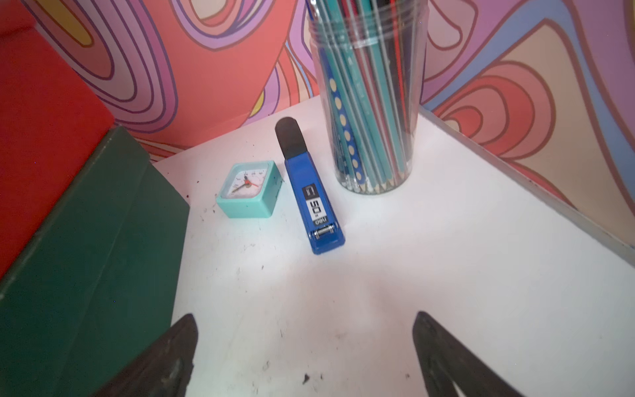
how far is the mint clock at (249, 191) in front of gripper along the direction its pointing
Close to 6.4 in.
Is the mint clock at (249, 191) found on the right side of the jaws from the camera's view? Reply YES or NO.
NO
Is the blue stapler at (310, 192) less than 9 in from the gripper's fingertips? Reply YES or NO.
YES
